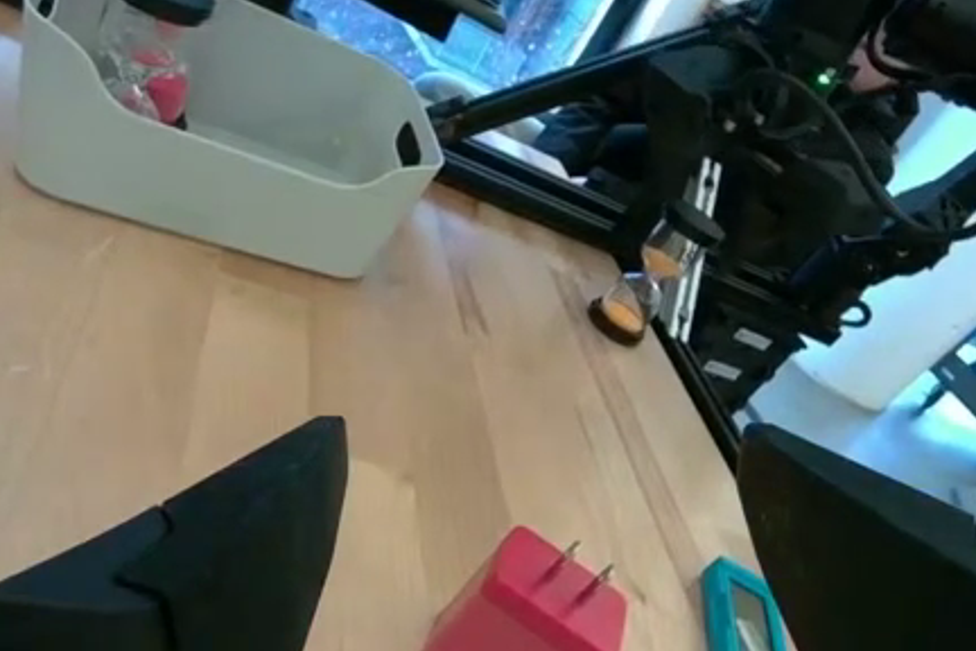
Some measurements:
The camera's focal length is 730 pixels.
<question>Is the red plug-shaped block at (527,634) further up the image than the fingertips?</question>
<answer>Nope</answer>
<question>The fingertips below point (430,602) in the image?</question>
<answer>Nope</answer>
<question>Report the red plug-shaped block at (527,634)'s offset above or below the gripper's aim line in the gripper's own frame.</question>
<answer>113 mm down</answer>
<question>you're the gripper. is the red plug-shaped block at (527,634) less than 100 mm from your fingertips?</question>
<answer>Nope</answer>
